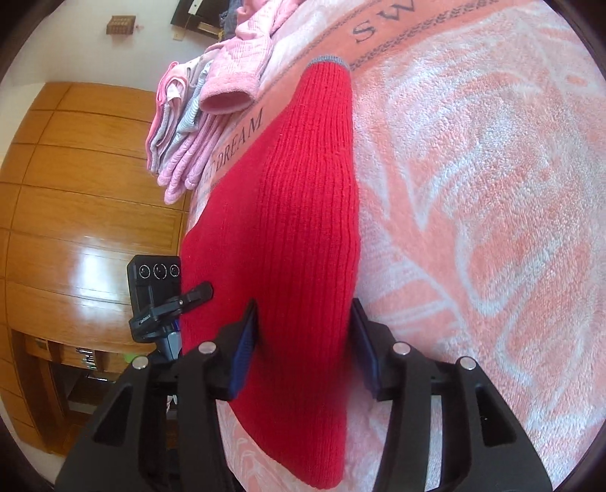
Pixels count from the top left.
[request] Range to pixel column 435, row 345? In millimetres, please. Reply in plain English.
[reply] The camera sees pixel column 435, row 345 at a depth of 82 mm.
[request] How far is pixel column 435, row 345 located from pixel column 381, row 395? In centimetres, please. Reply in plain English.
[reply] From pixel column 435, row 345 to pixel column 381, row 395 it is 3.6 cm.
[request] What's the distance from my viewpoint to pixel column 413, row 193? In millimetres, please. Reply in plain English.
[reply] The z-distance from the camera to pixel column 413, row 193 is 101 mm.
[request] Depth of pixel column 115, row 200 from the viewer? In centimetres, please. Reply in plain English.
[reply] The camera sees pixel column 115, row 200 at a depth of 133.1 cm.
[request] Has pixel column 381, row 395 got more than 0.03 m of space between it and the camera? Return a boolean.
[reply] true
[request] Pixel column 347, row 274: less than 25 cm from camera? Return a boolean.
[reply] true
